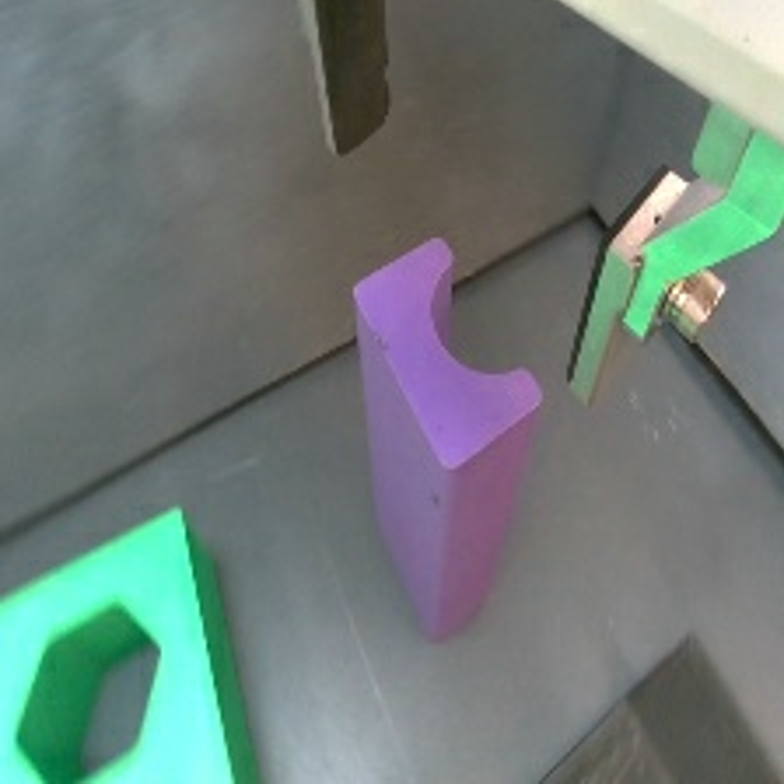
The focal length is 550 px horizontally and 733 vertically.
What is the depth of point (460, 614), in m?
0.258
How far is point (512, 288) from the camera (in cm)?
37.7
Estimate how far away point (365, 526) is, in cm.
29.8
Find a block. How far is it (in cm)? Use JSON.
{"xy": [449, 439], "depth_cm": 15.6}
